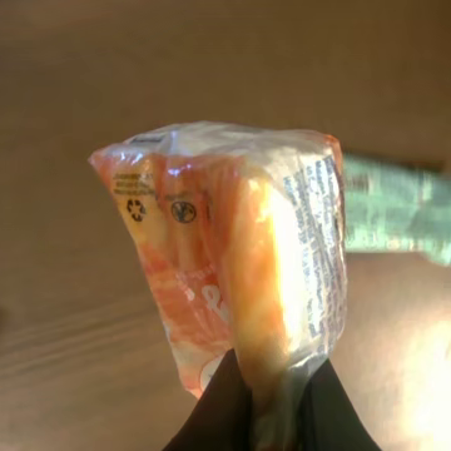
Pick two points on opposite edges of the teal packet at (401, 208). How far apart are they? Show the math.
True size ~ 7.8 cm
Endpoints: (395, 251), (408, 168)
Size in the image = sqrt((408 - 395)**2 + (251 - 168)**2) = 84 px
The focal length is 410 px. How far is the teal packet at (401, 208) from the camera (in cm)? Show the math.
Distance from the camera = focal length * true size / size in the image = 410 * 7.8 / 84 = 38.1 cm
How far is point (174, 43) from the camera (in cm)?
35.2
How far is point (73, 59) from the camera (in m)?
0.346
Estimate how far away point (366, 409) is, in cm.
39.1
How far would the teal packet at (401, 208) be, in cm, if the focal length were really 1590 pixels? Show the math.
Distance from the camera = focal length * true size / size in the image = 1590 * 7.8 / 84 = 147.6 cm
